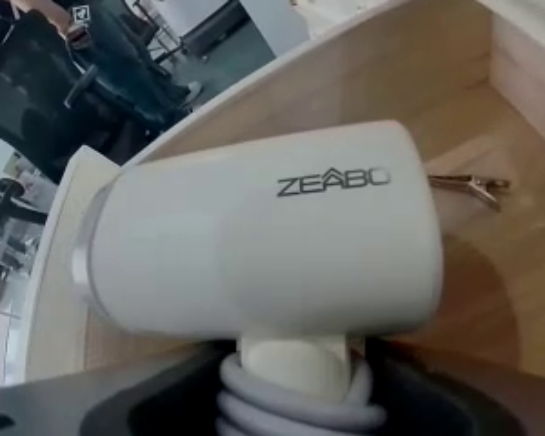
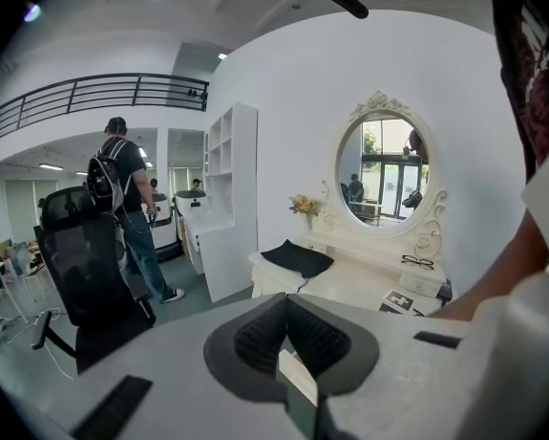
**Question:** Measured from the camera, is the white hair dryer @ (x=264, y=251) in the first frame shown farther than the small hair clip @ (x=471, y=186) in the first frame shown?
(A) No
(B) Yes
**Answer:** (A) No

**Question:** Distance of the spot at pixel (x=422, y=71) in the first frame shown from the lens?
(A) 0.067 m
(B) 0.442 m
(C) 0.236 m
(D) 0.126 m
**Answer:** (D) 0.126 m

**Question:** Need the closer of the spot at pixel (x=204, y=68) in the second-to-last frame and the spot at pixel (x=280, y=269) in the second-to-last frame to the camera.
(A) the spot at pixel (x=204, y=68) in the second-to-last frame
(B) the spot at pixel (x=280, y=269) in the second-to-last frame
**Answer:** (B) the spot at pixel (x=280, y=269) in the second-to-last frame

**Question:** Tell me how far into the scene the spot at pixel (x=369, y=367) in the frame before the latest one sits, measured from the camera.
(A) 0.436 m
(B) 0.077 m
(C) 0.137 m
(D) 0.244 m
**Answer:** (B) 0.077 m

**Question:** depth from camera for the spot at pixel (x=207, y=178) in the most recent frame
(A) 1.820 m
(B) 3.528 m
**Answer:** (A) 1.820 m

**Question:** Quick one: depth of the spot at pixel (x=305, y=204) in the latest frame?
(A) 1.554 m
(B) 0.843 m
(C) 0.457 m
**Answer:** (B) 0.843 m

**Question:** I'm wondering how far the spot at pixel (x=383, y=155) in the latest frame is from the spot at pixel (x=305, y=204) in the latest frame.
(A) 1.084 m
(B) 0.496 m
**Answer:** (B) 0.496 m

